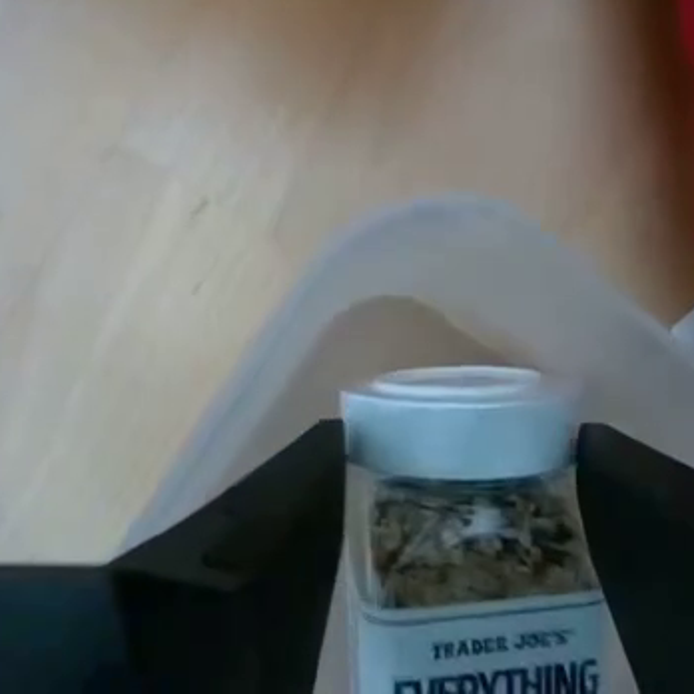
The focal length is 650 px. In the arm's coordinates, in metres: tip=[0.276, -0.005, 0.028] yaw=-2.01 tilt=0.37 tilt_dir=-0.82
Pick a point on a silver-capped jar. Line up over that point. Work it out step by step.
Silver-capped jar: pixel (465, 499)
Spot straight below the gripper: (446, 454)
Gap right in the picture ≈ -0.001 m
Gap up in the picture ≈ -0.004 m
Picture right, in the arm's axes = (cos(yaw), sin(yaw)) = (cos(-2.01), sin(-2.01)) = (-0.425, -0.905)
Picture up, in the arm's axes = (-sin(yaw), cos(yaw)) = (0.905, -0.425)
Move = gap right · picture right + gap up · picture up = -0.001 · (-0.425, -0.905) + (-0.004) · (0.905, -0.425) = (-0.003, 0.003) m
New position = tip + move = (0.276, -0.005) + (-0.003, 0.003) = (0.273, -0.002) m
Length of the move = √((-0.003)² + 0.003²) = 0.004 m
Lined up to begin with (within 0.02 m)? 0.004 < 0.02, so yes
